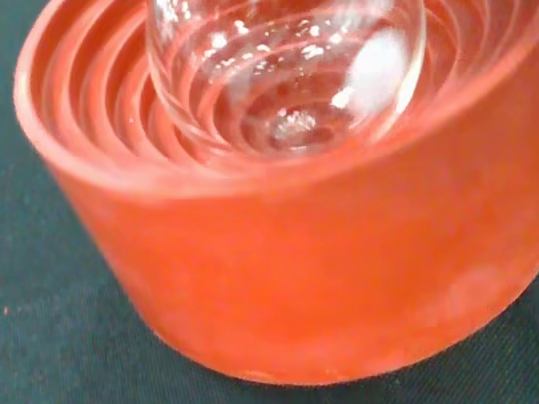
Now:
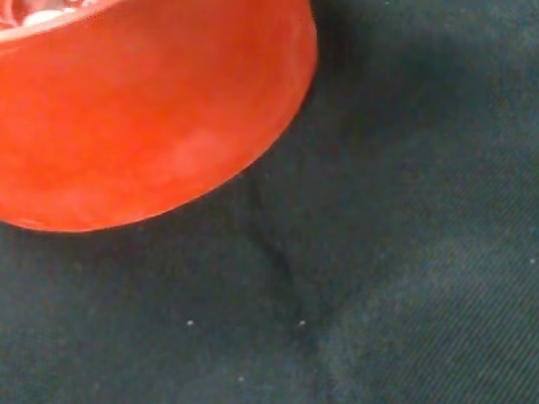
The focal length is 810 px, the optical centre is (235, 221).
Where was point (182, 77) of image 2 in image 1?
[474, 212]
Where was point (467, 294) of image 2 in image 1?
out of view
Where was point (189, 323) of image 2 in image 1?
out of view
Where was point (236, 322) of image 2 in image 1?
out of view
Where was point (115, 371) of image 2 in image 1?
out of view
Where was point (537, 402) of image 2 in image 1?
out of view
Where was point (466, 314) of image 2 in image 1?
out of view
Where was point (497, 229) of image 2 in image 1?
out of view
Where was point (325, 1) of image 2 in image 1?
out of view
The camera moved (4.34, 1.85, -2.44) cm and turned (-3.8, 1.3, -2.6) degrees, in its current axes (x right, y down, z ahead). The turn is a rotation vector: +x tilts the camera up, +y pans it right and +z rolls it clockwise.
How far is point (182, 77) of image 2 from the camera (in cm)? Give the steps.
In image 1: (474, 212)
Lens distortion: small
Corrected for the turn = (474, 212) rotated by (3.8, -1.3, 2.6) degrees = (456, 169)
Parallax in x = 456 − 182 = 274 px
Pixels from centre = 456 − 235 = 221 px
Depth = (focal length × move right − pixels from centre × move ahead) / parallax = (810 × 4.34 − 221 × (-2.44)) / 274 = (3515.4 − (-539.24)) / 274 = 4054.64 / 274 = 14.8 cm
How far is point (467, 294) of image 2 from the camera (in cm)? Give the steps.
In image 1: out of view, so can't triangulate
Depth ≈ 14.1 cm
